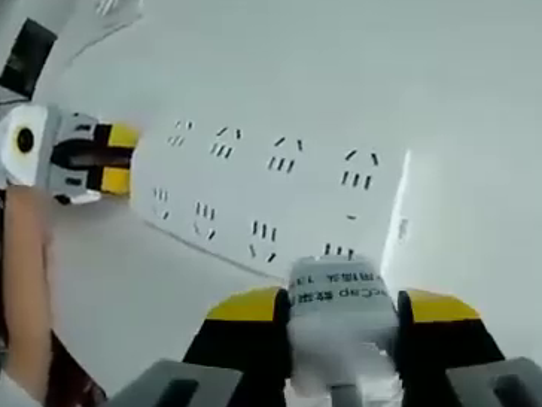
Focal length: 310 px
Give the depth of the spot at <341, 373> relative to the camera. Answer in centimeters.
Approx. 8.4 centimeters
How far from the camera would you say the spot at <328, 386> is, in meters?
Approx. 0.086 meters
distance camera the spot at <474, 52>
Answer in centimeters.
Approx. 16.1 centimeters
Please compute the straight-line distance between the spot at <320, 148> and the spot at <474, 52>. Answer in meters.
Approx. 0.127 meters
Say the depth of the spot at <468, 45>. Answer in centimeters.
Approx. 16.3 centimeters
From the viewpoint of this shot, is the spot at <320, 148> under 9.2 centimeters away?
Nope
